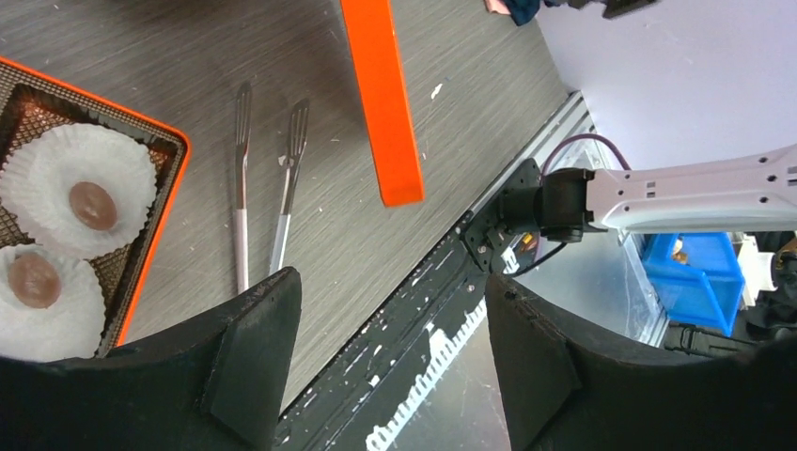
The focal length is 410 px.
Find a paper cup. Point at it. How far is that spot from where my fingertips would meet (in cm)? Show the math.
Where the fingertips would meet: pixel (391, 276), depth ≈ 14.9 cm
Paper cup: pixel (81, 152), depth ≈ 29.6 cm
Ahead = object depth − fingertip depth = 29.6 − 14.9 = 14.7 cm
Right of the fingertips ≈ -23.1 cm
Down from the fingertips ≈ -7.3 cm
Distance = √(ahead² + right² + down²) = √(14.7² + (-23.1)² + (-7.3)²) = 28.3 cm
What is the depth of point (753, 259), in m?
1.120
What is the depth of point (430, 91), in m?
0.521
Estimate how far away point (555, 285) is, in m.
0.669
